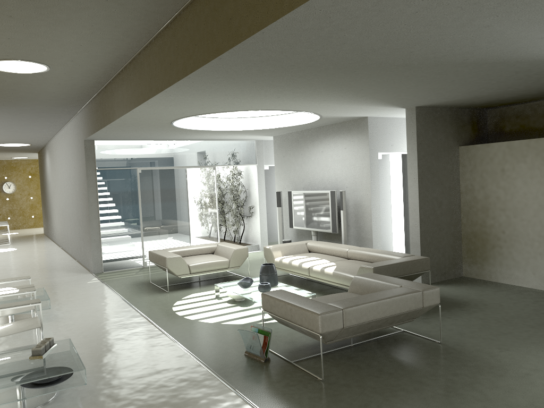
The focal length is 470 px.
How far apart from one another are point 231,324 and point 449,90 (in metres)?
3.90

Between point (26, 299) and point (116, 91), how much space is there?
3092 millimetres

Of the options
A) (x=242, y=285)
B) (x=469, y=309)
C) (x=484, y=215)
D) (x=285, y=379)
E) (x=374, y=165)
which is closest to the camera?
(x=285, y=379)

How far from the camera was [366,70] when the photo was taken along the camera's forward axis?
446cm

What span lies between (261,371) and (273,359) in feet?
0.94

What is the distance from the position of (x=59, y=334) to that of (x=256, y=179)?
6.58m

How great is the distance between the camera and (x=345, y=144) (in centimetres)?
849

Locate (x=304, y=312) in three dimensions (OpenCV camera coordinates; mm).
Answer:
(281, 949, 4117)

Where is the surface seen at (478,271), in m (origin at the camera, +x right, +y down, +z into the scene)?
(3.24, 1.06, 7.39)

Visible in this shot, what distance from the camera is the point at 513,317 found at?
17.7 ft

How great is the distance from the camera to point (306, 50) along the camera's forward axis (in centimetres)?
365

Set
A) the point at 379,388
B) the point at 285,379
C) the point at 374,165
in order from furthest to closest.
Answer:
the point at 374,165, the point at 285,379, the point at 379,388

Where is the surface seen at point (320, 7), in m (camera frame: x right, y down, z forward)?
(0.28, -1.15, 2.75)

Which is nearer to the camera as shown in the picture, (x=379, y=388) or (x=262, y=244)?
(x=379, y=388)

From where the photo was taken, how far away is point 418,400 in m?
3.55

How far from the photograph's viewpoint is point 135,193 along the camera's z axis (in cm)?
994

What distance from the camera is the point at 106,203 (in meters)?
9.65

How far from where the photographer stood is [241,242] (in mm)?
12364

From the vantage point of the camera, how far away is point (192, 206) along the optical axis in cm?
1055

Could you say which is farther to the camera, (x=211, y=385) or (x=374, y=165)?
(x=374, y=165)

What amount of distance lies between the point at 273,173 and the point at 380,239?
14.4 feet

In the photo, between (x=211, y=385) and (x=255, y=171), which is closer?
(x=211, y=385)

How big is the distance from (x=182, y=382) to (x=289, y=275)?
4420 mm
